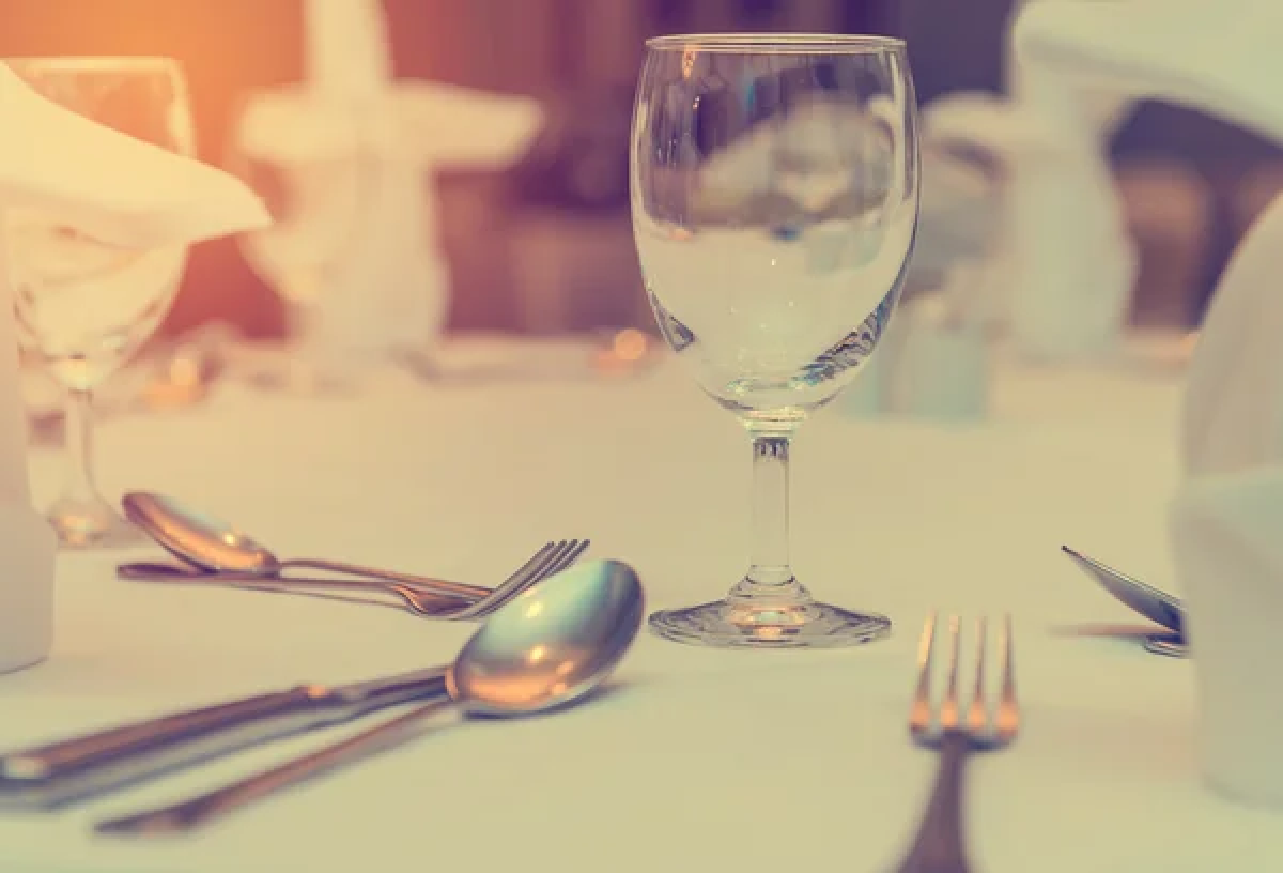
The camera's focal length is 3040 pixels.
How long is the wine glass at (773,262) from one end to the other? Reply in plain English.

The estimate for the length of the wine glass at (773,262) is 15.9 cm.

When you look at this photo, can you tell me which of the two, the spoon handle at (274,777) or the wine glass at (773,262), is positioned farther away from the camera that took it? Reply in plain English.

Between the wine glass at (773,262) and the spoon handle at (274,777), the one that lies farther from the camera is the wine glass.

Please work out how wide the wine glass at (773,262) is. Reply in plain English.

To grasp the wine glass at (773,262), the gripper must open about 6.9 cm.

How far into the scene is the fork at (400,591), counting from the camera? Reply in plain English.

From the lens, the fork at (400,591) is about 84.3 cm away.

